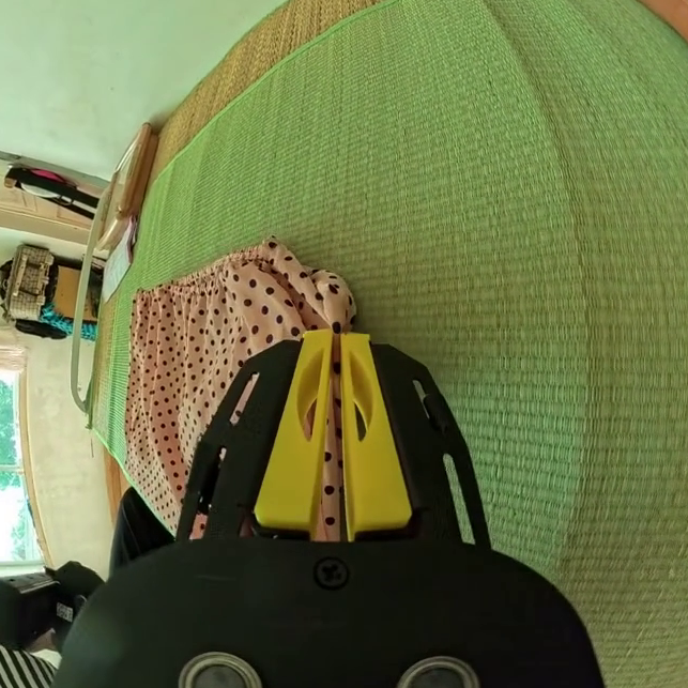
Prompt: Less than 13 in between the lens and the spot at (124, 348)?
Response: No.

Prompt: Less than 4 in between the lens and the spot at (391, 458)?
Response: Yes.

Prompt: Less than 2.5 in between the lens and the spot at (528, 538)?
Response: No.

